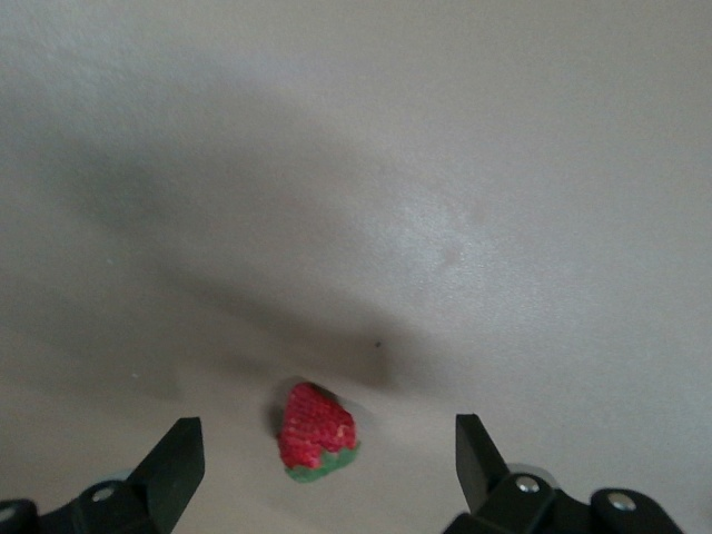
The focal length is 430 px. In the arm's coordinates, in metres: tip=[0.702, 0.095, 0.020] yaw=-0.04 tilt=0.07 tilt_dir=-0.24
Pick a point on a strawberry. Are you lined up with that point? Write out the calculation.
Strawberry: pixel (317, 436)
Going straight down, the gripper lands at: (330, 425)
Offset right in the picture ≈ -0.005 m
Offset up in the picture ≈ -0.003 m
Picture right, in the arm's axes = (cos(yaw), sin(yaw)) = (cos(-0.04), sin(-0.04)) = (0.999, -0.040)
Picture up, in the arm's axes = (-sin(yaw), cos(yaw)) = (0.040, 0.999)
Move = offset right × picture right + offset up × picture up = -0.005 × (0.999, -0.040) + (-0.003) × (0.040, 0.999) = (-0.005, -0.003) m
New position = tip + move = (0.702, 0.095) + (-0.005, -0.003) = (0.697, 0.092) m
Distance to move = √((-0.005)² + (-0.003)²) = 0.006 m
Lined up (within 0.02 m)? 0.006 < 0.02, so yes
